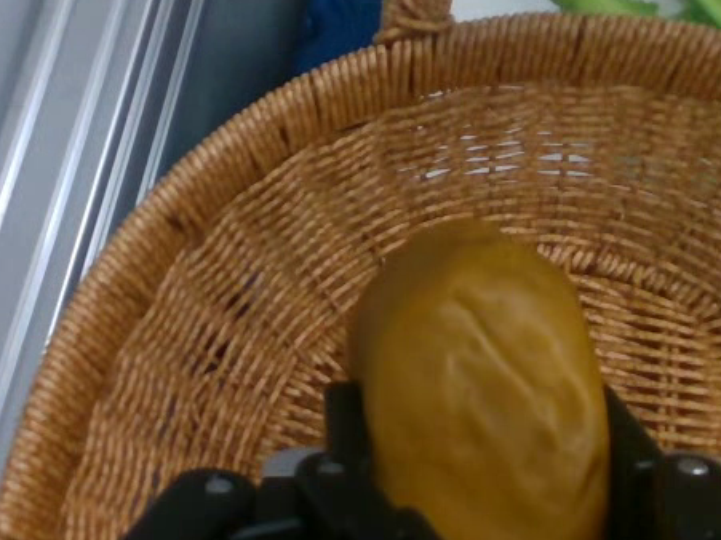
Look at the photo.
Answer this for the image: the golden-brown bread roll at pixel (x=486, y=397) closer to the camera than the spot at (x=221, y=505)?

no

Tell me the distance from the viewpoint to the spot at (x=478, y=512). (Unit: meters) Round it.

around 0.15 m

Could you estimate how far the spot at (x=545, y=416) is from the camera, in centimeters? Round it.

around 15 cm

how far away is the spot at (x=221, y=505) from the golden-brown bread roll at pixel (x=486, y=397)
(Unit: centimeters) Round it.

around 5 cm

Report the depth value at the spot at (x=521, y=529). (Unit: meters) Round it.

around 0.15 m

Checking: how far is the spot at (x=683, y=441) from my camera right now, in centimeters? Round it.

around 29 cm

